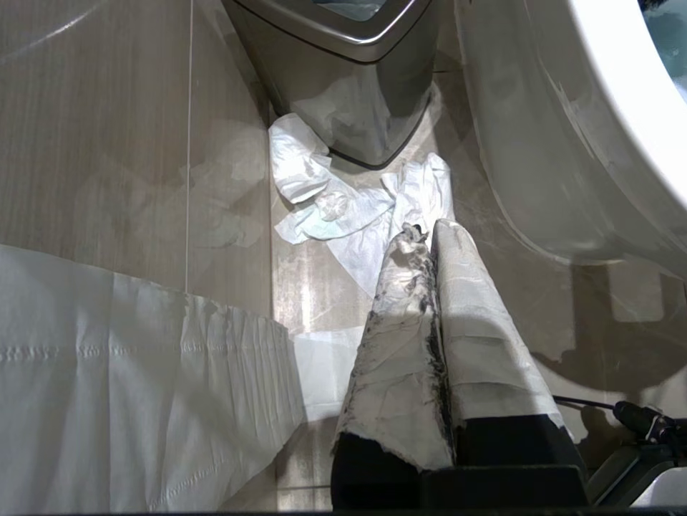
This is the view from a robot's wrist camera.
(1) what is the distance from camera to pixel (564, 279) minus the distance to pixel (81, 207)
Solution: ~34.3 cm
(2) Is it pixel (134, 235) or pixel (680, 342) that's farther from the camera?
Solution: pixel (680, 342)
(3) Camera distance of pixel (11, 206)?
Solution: ~25.7 cm
